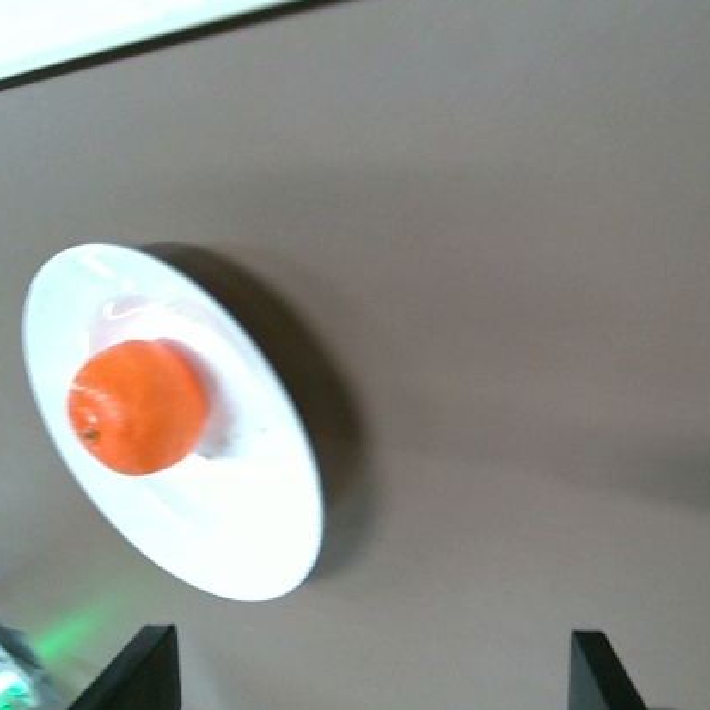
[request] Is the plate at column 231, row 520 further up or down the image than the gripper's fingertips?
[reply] up
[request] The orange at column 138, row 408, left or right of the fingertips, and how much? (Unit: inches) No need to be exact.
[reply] left: 5 in
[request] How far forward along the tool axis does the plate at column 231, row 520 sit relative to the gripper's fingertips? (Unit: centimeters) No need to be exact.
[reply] 22 cm
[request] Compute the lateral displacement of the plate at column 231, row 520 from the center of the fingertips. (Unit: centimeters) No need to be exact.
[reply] left: 10 cm
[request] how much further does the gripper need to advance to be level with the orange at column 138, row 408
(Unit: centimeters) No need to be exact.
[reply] 17 cm
